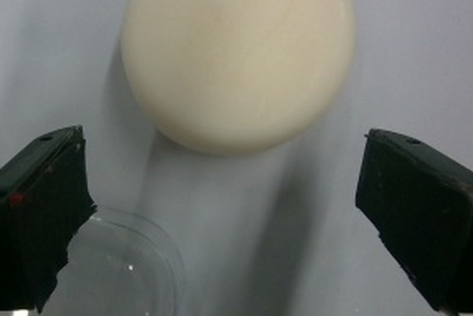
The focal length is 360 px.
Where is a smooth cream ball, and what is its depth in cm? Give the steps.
Position in the image: (237, 33)
Opposite edges: (123, 46), (353, 46)
Size in the image = 353 - 123 = 230 px
Actual size: about 6.1 cm
Depth = focal length * actual size / size in the image = 360 * 6.1 / 230 = 9.5 cm
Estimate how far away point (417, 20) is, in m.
0.127
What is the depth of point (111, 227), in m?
0.131
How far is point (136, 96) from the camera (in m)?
0.099
